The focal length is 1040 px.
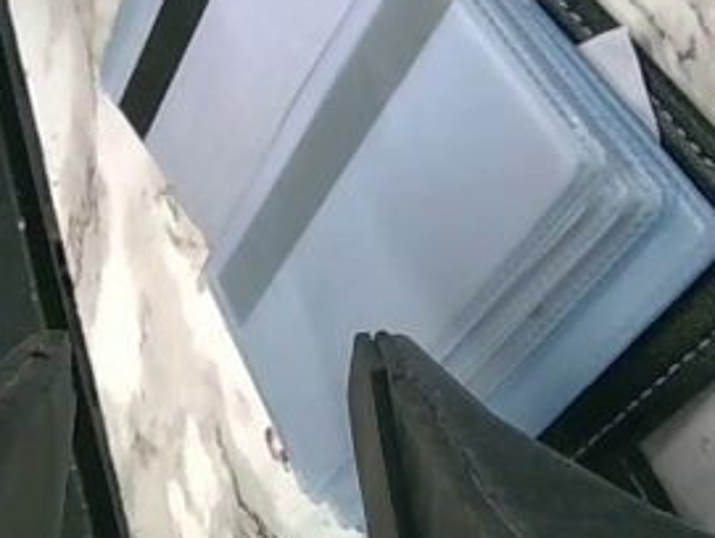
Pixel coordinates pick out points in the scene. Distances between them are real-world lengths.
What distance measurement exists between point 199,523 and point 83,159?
0.353 feet

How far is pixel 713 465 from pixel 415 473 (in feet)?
0.191

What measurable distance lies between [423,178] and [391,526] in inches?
2.47

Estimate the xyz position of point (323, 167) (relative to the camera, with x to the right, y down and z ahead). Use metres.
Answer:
(-0.006, -0.019, 0.189)

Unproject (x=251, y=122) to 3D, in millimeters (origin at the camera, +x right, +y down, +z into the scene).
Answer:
(-21, -29, 205)

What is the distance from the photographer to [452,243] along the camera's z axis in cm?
16.6

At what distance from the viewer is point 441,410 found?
0.366ft

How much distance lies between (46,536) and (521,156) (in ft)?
0.276

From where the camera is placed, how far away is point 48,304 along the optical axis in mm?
337

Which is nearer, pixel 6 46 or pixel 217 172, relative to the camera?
pixel 217 172

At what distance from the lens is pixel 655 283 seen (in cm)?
14.0

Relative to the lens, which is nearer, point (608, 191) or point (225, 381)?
point (608, 191)

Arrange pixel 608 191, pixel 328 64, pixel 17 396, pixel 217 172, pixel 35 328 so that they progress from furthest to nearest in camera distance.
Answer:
pixel 35 328 > pixel 217 172 > pixel 328 64 > pixel 608 191 > pixel 17 396

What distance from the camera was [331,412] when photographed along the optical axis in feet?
0.637

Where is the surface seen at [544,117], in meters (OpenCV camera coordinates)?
(0.026, -0.022, 0.149)

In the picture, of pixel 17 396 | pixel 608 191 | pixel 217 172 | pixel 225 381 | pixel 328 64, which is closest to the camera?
pixel 17 396

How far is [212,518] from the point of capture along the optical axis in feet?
0.837

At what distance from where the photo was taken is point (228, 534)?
0.820 feet

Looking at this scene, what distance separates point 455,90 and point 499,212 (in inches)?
0.81

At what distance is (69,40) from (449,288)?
174 millimetres

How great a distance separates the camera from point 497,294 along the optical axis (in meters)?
0.160

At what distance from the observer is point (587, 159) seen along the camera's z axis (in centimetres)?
14.4
